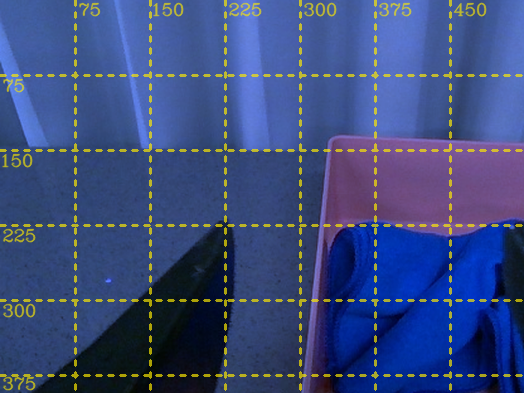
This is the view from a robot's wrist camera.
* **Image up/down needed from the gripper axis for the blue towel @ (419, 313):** down
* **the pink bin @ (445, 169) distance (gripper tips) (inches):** 17.3
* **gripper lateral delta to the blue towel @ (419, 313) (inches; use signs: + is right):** 2.6
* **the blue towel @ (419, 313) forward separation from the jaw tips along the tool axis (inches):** 7.0
